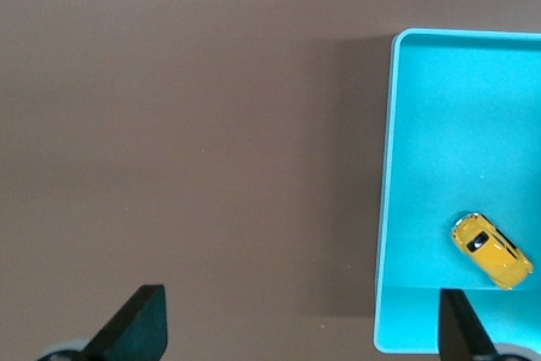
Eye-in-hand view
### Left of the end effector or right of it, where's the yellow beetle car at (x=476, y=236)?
right

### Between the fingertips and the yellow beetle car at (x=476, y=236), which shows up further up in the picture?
the yellow beetle car at (x=476, y=236)

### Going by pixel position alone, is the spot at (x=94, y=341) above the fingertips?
no

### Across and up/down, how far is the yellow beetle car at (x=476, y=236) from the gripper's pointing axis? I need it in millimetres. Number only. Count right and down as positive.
(166, 96)

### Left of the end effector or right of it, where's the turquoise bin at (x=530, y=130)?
right

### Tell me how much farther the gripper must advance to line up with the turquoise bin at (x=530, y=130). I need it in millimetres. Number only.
348

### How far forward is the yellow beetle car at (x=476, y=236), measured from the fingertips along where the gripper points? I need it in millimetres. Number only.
333

